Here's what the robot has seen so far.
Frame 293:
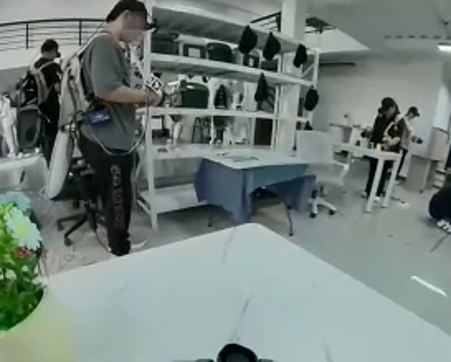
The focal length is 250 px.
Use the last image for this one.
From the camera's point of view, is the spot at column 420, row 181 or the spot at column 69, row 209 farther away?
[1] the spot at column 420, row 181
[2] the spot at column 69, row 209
[1]

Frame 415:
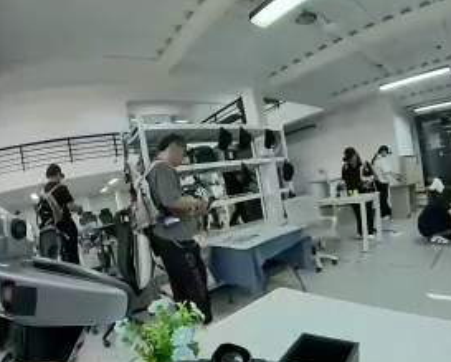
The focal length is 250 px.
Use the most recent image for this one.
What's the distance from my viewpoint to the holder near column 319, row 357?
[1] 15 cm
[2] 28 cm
[2]

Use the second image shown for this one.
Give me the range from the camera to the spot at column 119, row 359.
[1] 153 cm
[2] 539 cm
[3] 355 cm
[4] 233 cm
[1]

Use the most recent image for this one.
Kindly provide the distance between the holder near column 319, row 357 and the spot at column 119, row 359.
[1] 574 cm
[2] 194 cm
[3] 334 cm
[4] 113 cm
[2]

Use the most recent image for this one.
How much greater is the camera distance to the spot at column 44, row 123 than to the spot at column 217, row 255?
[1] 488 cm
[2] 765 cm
[1]

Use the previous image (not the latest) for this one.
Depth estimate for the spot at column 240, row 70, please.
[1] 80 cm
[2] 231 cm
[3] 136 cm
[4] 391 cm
[2]

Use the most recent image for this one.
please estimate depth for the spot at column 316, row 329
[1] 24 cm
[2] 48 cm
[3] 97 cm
[2]

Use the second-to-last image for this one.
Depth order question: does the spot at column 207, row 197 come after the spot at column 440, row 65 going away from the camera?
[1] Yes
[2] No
[2]

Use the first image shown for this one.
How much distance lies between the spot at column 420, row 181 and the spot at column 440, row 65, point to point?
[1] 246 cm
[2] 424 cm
[1]

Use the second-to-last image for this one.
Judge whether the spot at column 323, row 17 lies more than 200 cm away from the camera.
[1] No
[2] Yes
[2]

